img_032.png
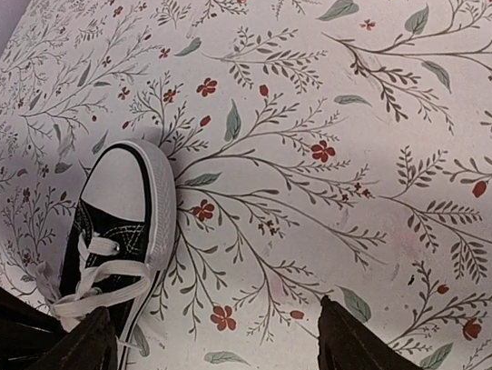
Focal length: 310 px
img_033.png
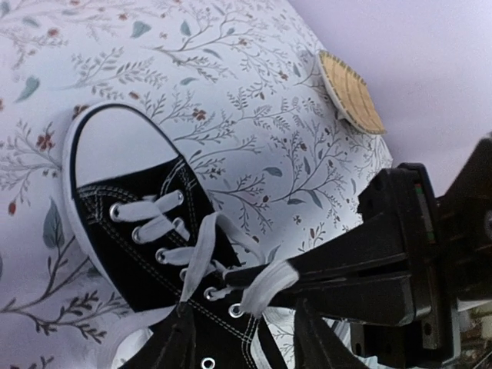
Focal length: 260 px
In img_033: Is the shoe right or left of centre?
left

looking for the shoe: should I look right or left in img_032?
left

